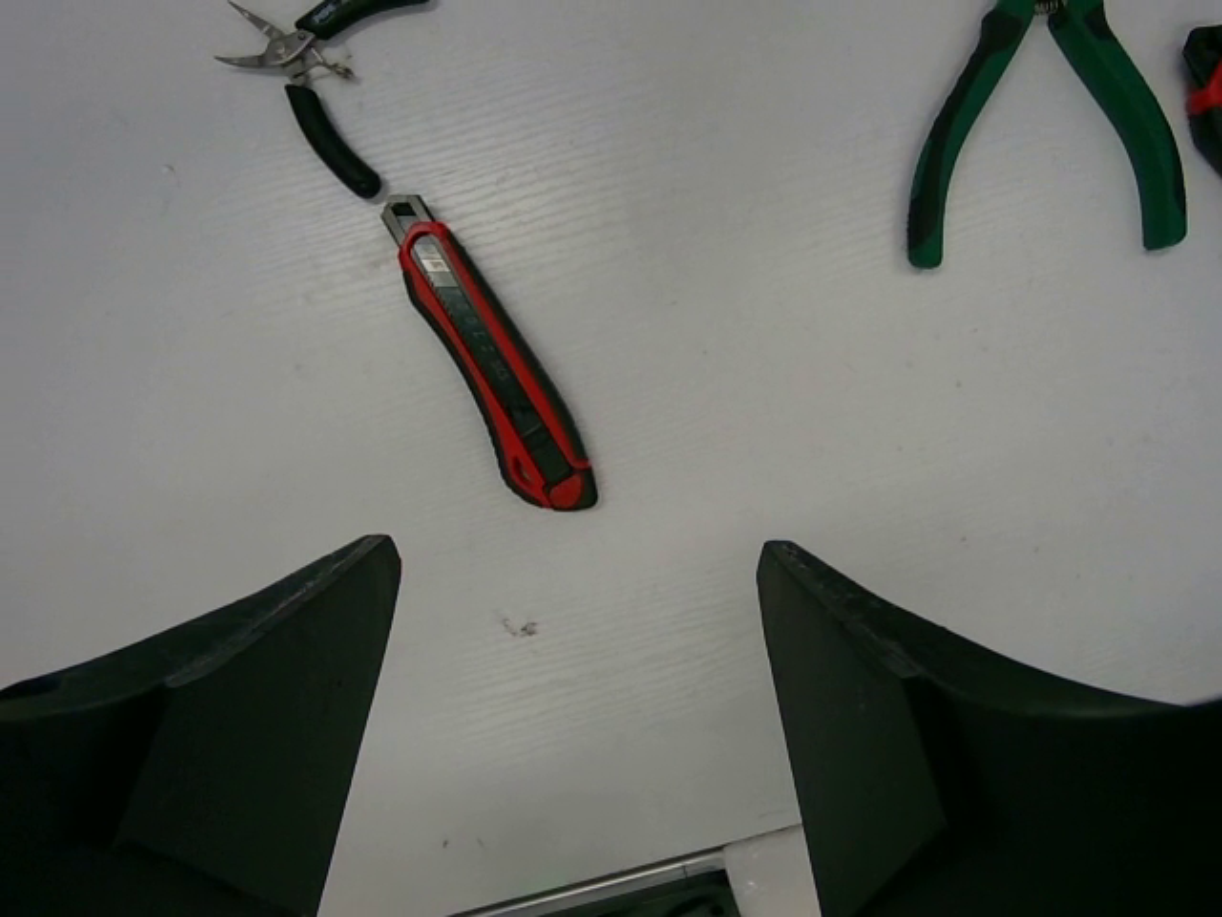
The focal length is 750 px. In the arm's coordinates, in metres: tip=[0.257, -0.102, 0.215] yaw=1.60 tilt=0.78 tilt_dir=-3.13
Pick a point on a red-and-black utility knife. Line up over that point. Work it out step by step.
Red-and-black utility knife: pixel (541, 457)
Going straight down, the gripper lands at: (588, 467)
Gap right in the picture: about -0.020 m
Gap up in the picture: about 0.005 m
Picture right, in the arm's axes = (cos(yaw), sin(yaw)) = (cos(1.60), sin(1.60)) = (-0.029, 1.000)
Picture up, in the arm's axes = (-sin(yaw), cos(yaw)) = (-1.000, -0.029)
Move = gap right * picture right + gap up * picture up = -0.020 * (-0.029, 1.000) + 0.005 * (-1.000, -0.029) = (-0.004, -0.020) m
New position = tip + move = (0.257, -0.102) + (-0.004, -0.020) = (0.253, -0.122) m
Length of the move = sqrt((-0.004)^2 + (-0.020)^2) = 0.02040 m
Lined up to begin with (within 0.02 m)? 0.02040 >= 0.02, so no
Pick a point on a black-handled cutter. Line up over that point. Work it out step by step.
Black-handled cutter: pixel (291, 52)
Going straight down, the gripper lands at: (588, 467)
Gap right in the picture: about -0.129 m
Gap up in the picture: about 0.181 m
Picture right, in the arm's axes = (cos(yaw), sin(yaw)) = (cos(1.60), sin(1.60)) = (-0.029, 1.000)
Picture up, in the arm's axes = (-sin(yaw), cos(yaw)) = (-1.000, -0.029)
Move = gap right * picture right + gap up * picture up = -0.129 * (-0.029, 1.000) + 0.181 * (-1.000, -0.029) = (-0.177, -0.134) m
New position = tip + move = (0.257, -0.102) + (-0.177, -0.134) = (0.080, -0.236) m
Length of the move = sqrt((-0.177)^2 + (-0.134)^2) = 0.222 m
Lined up to begin with (within 0.02 m)? 0.222 >= 0.02, so no
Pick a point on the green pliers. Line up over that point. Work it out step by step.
Green pliers: pixel (1127, 106)
Going straight down, the gripper lands at: (588, 467)
Gap right in the picture: about 0.231 m
Gap up in the picture: about 0.154 m
Picture right, in the arm's axes = (cos(yaw), sin(yaw)) = (cos(1.60), sin(1.60)) = (-0.029, 1.000)
Picture up, in the arm's axes = (-sin(yaw), cos(yaw)) = (-1.000, -0.029)
Move = gap right * picture right + gap up * picture up = 0.231 * (-0.029, 1.000) + 0.154 * (-1.000, -0.029) = (-0.161, 0.227) m
New position = tip + move = (0.257, -0.102) + (-0.161, 0.227) = (0.096, 0.125) m
Length of the move = sqrt((-0.161)^2 + 0.227^2) = 0.278 m
Lined up to begin with (within 0.02 m)? 0.278 >= 0.02, so no
